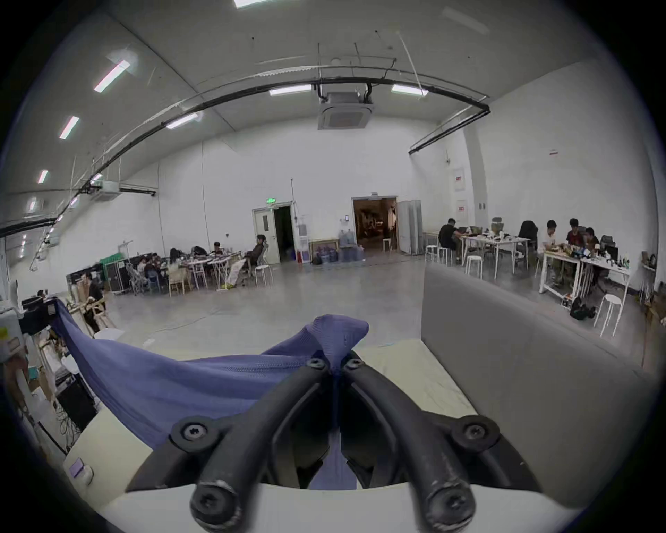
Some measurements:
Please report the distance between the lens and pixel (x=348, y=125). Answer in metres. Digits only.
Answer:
3.35
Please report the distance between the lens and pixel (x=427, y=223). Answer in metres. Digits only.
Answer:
6.81
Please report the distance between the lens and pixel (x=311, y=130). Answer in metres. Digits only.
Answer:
5.85
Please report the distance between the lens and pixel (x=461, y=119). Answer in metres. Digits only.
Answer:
4.60
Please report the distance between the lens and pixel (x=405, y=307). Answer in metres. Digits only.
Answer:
2.77
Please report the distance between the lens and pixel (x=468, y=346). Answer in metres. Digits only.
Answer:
0.63
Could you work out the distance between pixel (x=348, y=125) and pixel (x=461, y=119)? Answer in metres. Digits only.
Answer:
4.88
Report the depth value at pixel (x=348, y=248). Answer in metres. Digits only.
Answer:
6.11
